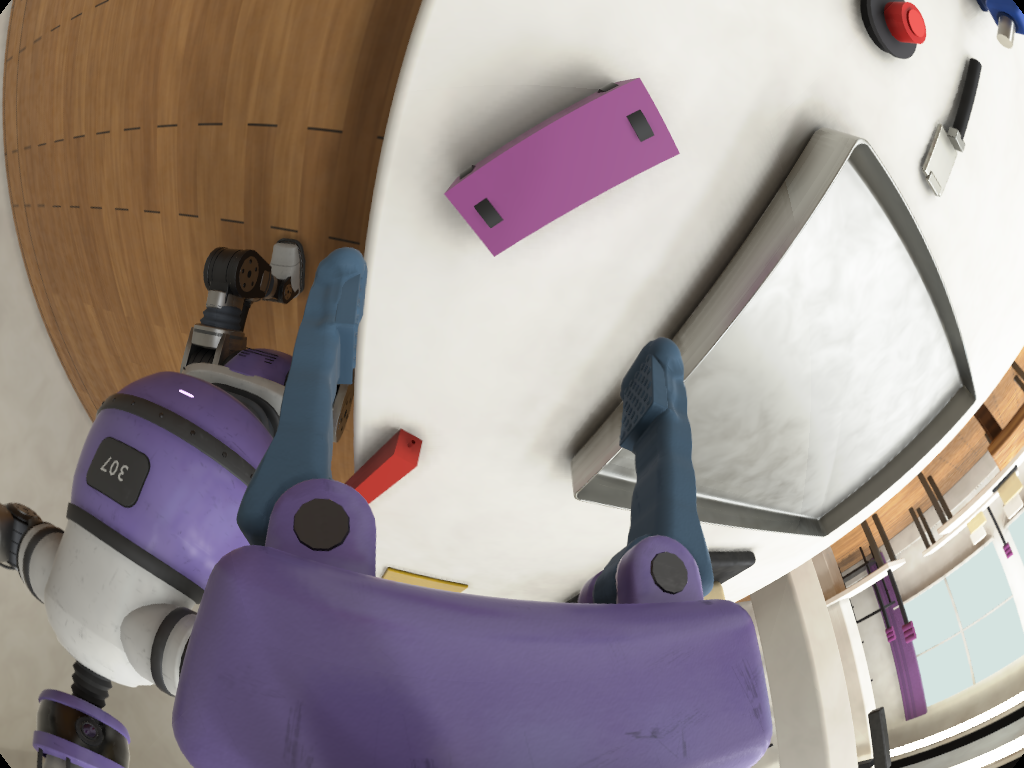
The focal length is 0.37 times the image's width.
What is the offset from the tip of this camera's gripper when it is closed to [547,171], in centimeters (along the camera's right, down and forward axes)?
(2.3, -10.6, 7.0)

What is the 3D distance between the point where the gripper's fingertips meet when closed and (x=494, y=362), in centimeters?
24.3

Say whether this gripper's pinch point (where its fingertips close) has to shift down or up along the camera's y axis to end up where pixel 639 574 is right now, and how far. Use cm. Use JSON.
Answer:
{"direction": "down", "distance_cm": 5.8}

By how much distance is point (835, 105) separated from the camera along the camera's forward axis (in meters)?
0.177

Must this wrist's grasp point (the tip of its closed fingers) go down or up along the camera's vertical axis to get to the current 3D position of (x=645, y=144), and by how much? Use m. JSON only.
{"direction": "up", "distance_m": 0.122}

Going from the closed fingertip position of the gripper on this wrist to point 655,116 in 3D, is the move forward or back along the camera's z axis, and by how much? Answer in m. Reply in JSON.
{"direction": "forward", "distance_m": 0.042}

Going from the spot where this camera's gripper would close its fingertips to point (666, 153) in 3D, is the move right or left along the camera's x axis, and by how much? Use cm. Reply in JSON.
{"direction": "right", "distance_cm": 9.7}

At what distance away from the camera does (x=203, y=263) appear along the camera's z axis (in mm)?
1036

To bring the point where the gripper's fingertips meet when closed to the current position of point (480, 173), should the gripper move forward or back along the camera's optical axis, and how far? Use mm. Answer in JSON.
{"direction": "forward", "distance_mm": 71}

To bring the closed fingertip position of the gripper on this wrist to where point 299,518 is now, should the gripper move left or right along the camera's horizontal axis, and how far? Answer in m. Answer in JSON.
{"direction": "left", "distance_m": 0.031}

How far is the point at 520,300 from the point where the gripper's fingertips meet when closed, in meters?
0.203

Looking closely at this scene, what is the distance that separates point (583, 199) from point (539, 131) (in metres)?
0.051

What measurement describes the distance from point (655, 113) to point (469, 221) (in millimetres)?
136

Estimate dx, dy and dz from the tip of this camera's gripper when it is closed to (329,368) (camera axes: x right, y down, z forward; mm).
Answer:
(-41, 18, -52)

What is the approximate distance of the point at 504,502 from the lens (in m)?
0.553

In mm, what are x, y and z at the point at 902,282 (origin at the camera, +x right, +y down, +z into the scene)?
(470, -122, 272)

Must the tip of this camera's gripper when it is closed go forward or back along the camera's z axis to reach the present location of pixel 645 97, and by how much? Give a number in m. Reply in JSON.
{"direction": "forward", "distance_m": 0.034}

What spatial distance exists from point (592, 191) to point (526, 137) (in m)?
0.053

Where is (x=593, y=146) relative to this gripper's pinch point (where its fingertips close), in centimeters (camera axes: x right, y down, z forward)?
(5.0, -11.9, 5.8)

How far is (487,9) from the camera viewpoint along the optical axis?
169mm
